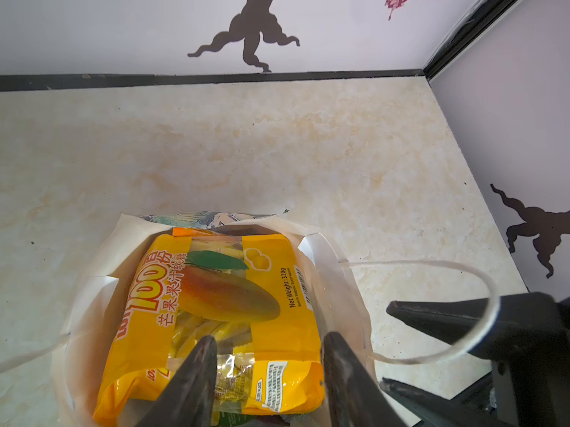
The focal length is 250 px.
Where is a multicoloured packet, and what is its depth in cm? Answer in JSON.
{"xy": [219, 285], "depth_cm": 18.9}
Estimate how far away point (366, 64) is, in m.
0.70
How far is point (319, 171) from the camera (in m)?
0.54
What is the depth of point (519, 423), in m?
0.14
